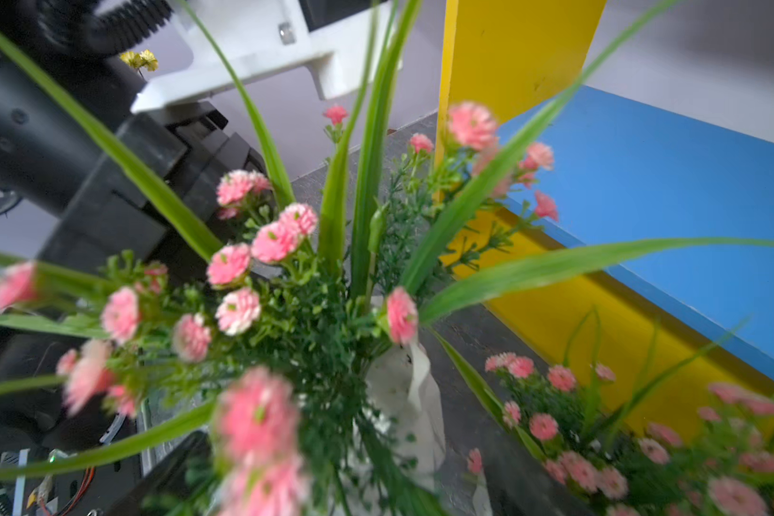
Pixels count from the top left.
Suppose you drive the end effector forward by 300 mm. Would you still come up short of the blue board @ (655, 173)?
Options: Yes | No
No
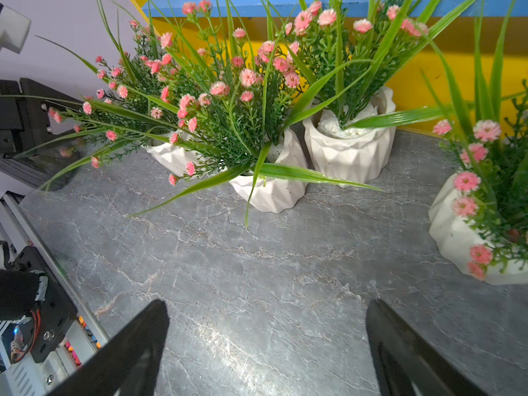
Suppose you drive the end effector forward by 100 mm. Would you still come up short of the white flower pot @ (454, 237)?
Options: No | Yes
No
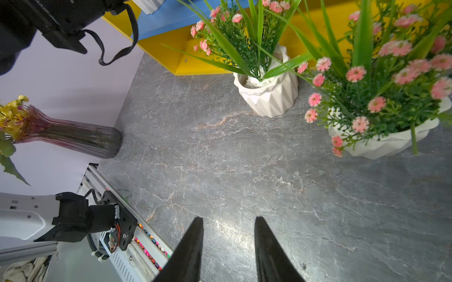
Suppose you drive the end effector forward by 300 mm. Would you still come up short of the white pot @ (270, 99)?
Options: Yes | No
No
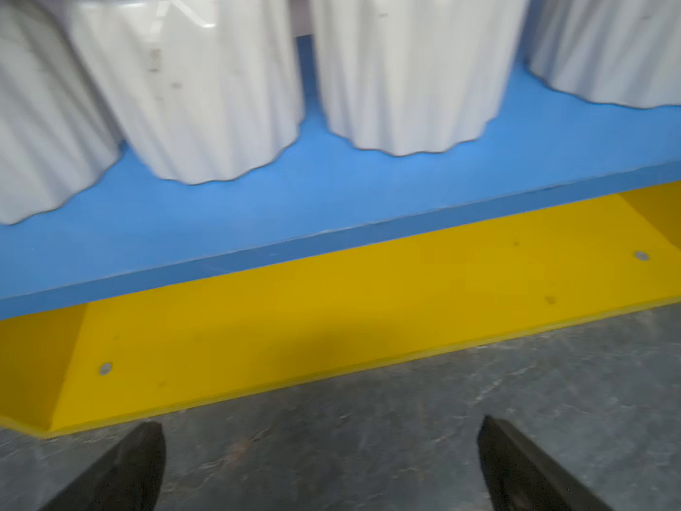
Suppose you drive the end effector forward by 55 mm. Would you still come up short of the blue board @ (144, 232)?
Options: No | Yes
Yes
